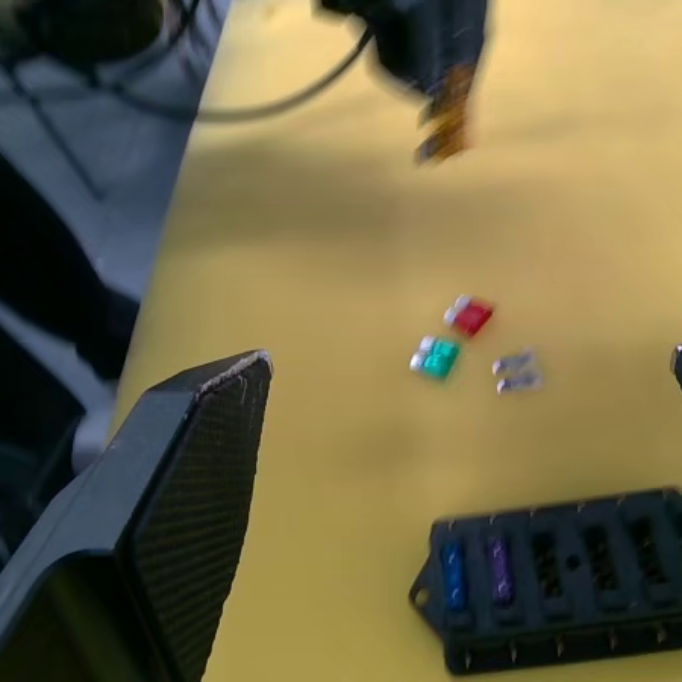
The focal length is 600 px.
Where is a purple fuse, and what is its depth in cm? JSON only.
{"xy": [502, 582], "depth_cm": 18.4}
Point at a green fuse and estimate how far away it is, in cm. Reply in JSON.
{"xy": [435, 356], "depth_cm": 26.2}
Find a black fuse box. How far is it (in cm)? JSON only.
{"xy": [620, 575], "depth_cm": 18.4}
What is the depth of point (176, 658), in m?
0.07
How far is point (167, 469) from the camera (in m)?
0.06
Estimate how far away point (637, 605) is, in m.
0.18
